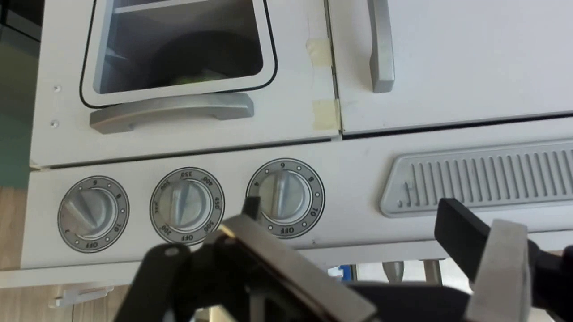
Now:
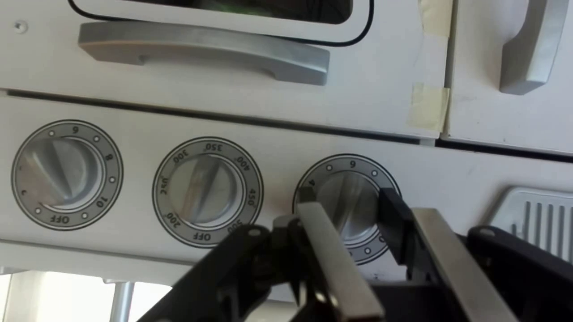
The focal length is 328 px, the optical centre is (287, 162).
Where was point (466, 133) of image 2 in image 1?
[356, 126]
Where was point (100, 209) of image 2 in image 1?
[116, 233]
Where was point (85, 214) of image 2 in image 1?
[107, 238]
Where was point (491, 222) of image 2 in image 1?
[388, 184]
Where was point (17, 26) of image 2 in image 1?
[52, 124]
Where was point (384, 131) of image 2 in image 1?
[299, 137]
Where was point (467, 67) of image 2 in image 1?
[347, 82]
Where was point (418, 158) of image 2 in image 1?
[327, 151]
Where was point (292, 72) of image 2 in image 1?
[226, 112]
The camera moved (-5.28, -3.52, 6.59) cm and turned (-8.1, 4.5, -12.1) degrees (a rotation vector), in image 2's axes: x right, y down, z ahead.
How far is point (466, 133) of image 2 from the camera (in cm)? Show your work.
Same point in image 1: (356, 126)
Lens distortion: small
With the camera's turn undone = (356, 126) rotated by (8.1, -4.5, 12.1) degrees = (342, 92)
Parallax in x = 342 − 466 = -124 px
Pixels from centre = 342 − 287 = 55 px
Depth = (focal length × move right − pixels from centre × move ahead) / parallax = (328 × (-5.28) − 55 × 6.59) / (-124) = (-1731.84 − 362.45) / (-124) = -2094.29 / (-124) = 16.9 cm
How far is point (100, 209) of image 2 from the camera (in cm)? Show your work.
Same point in image 1: (116, 233)
Lens distortion: small
With the camera's turn undone = (116, 233) rotated by (8.1, -4.5, 12.1) degrees = (78, 147)
Parallax in y = 147 − 209 = -62 px
Pixels from centre = 147 − 162 = -15 px
Depth = (focal length × move down − pixels from centre × move ahead) / parallax = (328 × (-3.52) − (-15) × 6.59) / (-62) = (-1154.56 − (-98.85)) / (-62) = -1055.71 / (-62) = 17.0 cm
